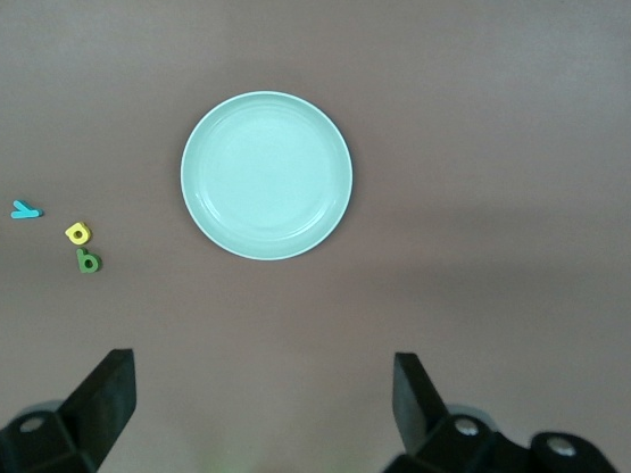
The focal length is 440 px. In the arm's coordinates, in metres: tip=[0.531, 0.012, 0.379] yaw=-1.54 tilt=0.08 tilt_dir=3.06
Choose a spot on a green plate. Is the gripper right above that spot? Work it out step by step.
Green plate: pixel (267, 176)
Spot straight below the gripper: (288, 191)
Gap right in the image ≈ -0.023 m
Gap up in the image ≈ 0.018 m
Image right, in the arm's axes = (cos(yaw), sin(yaw)) = (cos(-1.54), sin(-1.54)) = (0.031, -1.000)
Image up, in the arm's axes = (-sin(yaw), cos(yaw)) = (1.000, 0.031)
Move = gap right * image right + gap up * image up = -0.023 * (0.031, -1.000) + 0.018 * (1.000, 0.031) = (0.017, 0.024) m
Goal = tip + move = (0.531, 0.012) + (0.017, 0.024) = (0.548, 0.036) m
Distance to move = sqrt(0.017^2 + 0.024^2) = 0.029 m
Lined up (within 0.02 m)? 0.029 >= 0.02, so no
